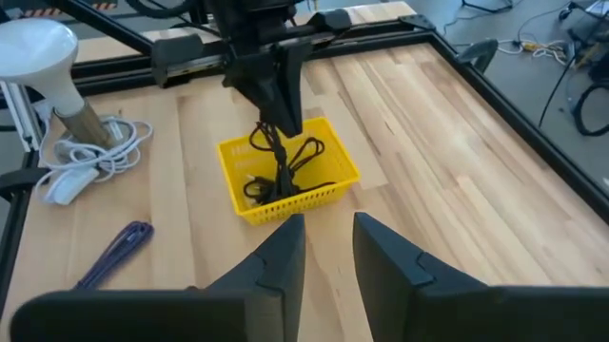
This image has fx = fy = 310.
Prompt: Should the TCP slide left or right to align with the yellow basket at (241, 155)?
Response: left

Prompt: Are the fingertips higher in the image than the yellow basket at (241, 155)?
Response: no

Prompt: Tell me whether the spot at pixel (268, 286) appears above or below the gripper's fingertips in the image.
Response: below

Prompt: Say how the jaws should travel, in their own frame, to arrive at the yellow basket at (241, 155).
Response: left 9.3 cm / down 6.9 cm / forward 30.3 cm

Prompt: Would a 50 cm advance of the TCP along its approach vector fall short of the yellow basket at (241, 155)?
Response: no

